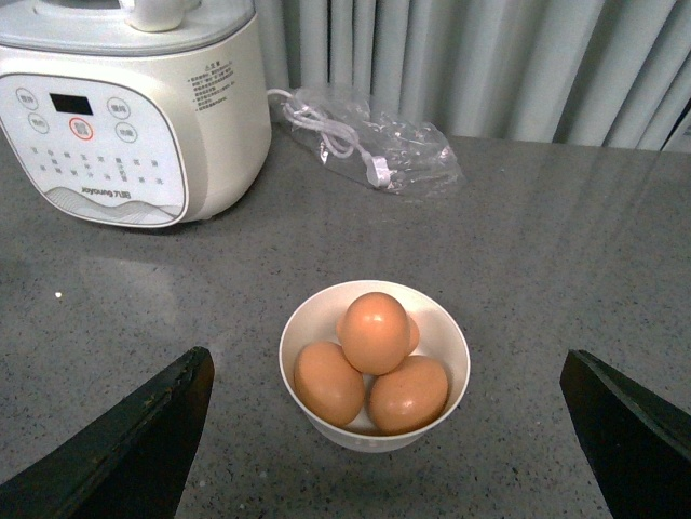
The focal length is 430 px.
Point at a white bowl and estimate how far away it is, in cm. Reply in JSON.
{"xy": [313, 321], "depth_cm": 29.8}
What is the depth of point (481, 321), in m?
0.348
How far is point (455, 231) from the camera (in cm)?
43.4
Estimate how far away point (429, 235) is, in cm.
42.9
